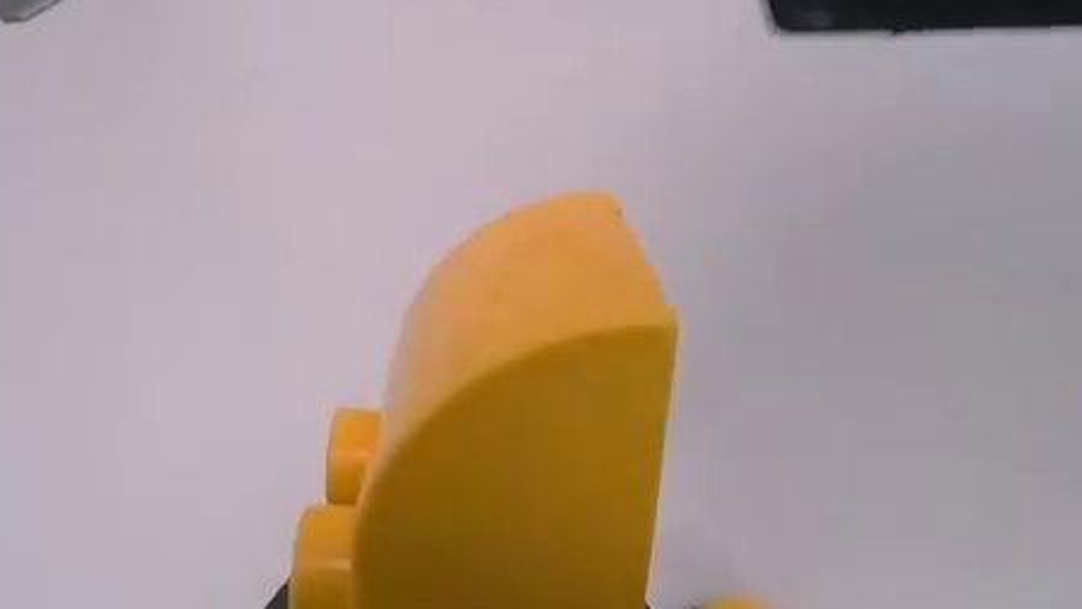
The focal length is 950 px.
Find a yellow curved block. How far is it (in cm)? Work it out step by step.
Location: (510, 482)
Endpoints: (358, 506), (651, 541)
Apparent size = √((651 - 358)² + (541 - 506)²) = 295 px
Actual size ≈ 2.0 cm
Distance from the camera = focal length · actual size / apparent size = 950 · 2.0 / 295 = 6.4 cm
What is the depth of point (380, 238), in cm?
34.6
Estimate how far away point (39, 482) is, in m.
0.313
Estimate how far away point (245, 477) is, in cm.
31.0
